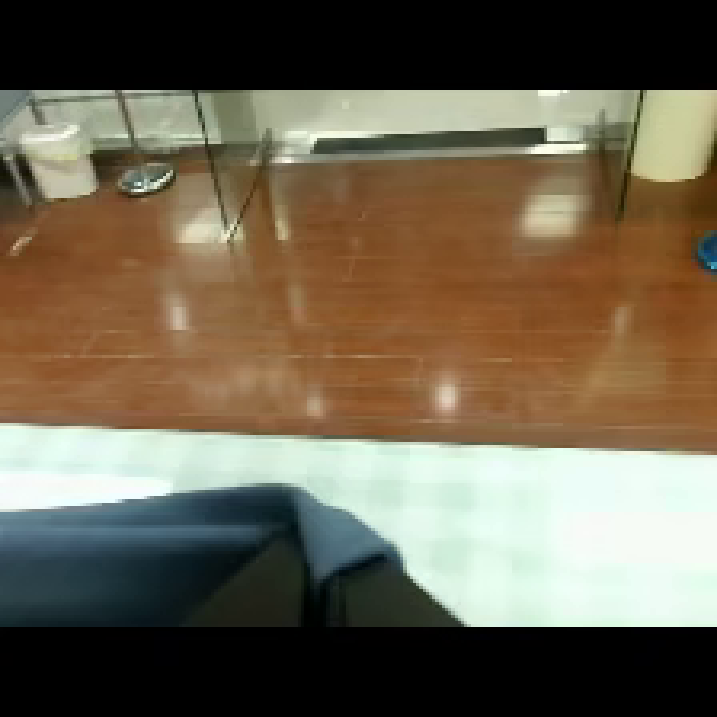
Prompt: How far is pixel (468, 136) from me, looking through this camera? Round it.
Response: ~150cm

